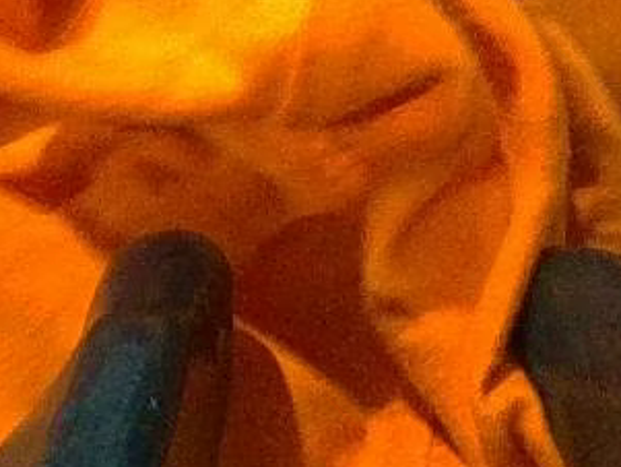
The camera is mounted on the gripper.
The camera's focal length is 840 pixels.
What's the camera depth reading for the point at (471, 56)?
I'd estimate 8.9 cm.
What's the spatial distance between the point at (471, 375) and the point at (287, 67)?
About 3.9 cm.
i need the depth for the point at (287, 67)
I'd say 8.4 cm.
How far from the camera would you say the point at (603, 158) is?
About 10.7 cm.
